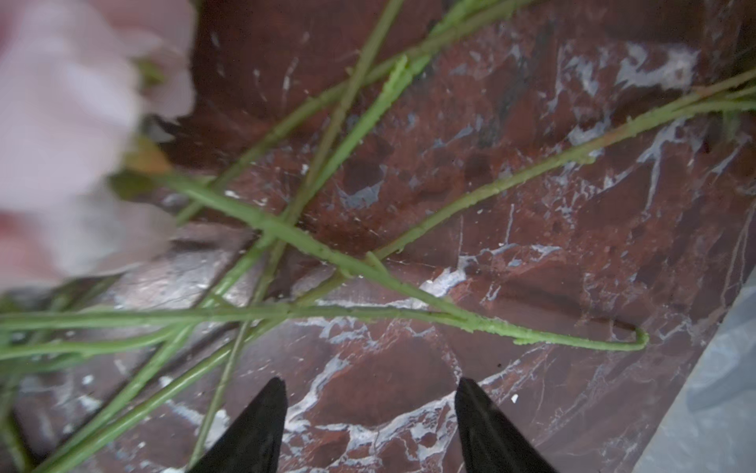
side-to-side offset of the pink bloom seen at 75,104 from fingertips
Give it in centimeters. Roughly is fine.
left: 4 cm
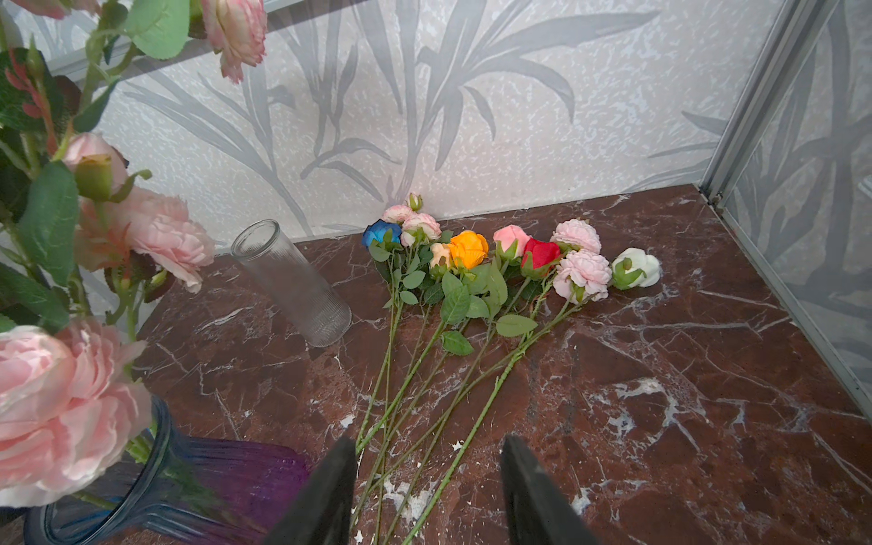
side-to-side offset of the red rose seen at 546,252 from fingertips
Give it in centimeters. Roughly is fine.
right: 19 cm
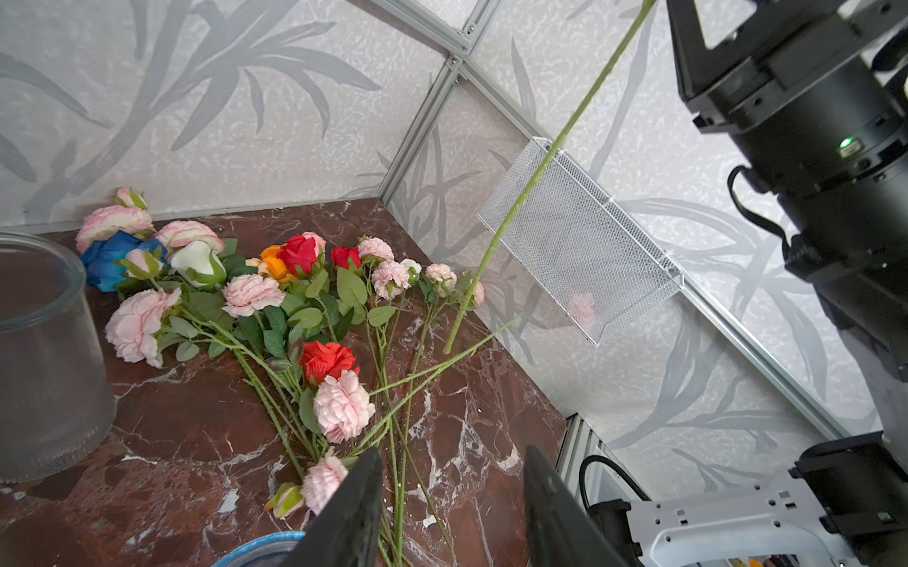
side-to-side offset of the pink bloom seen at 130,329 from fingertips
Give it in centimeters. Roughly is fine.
left: 32 cm
